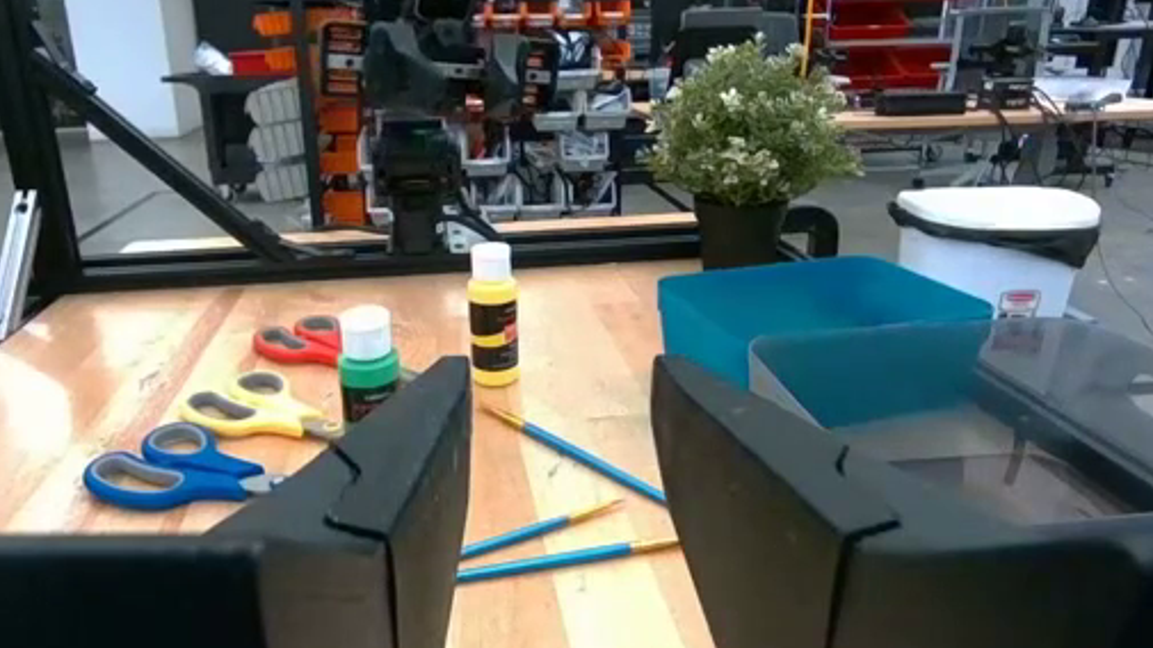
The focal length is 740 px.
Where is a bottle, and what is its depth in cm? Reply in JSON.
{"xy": [492, 286], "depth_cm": 49.9}
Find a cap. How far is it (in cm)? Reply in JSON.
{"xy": [364, 320], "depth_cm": 39.3}
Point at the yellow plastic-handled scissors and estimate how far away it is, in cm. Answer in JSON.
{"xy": [259, 409], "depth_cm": 48.8}
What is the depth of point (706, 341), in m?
0.460
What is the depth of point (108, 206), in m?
3.683
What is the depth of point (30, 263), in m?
0.686
